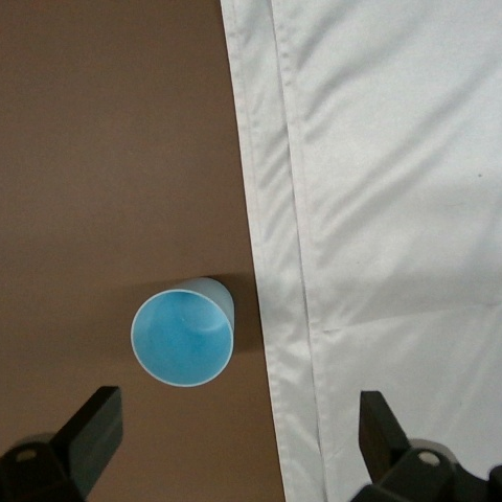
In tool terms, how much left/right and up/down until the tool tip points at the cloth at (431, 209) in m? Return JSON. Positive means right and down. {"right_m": 0.154, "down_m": -0.085}
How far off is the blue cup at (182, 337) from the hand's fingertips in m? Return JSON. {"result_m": 0.212}
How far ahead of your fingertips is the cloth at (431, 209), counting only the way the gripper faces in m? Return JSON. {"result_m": 0.197}
